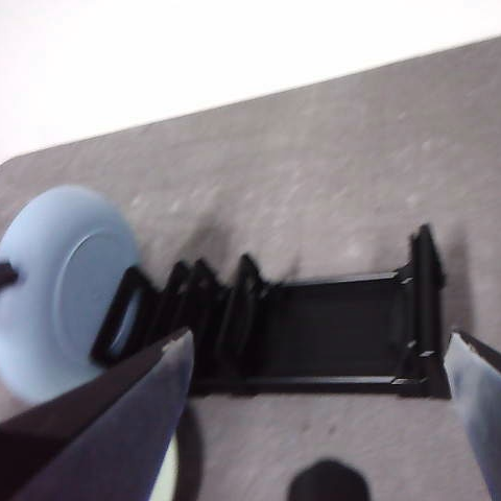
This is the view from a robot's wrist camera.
How far does the hand need to go straight ahead to be even with the blue plate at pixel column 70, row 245 in centimetres? A rough figure will do. Say it as you would aloud. -> twenty-five centimetres
How far across, left or right, is the blue plate from the jaws in centimetres? A rough figure will do. Say it as you would aloud. -> left by twenty centimetres
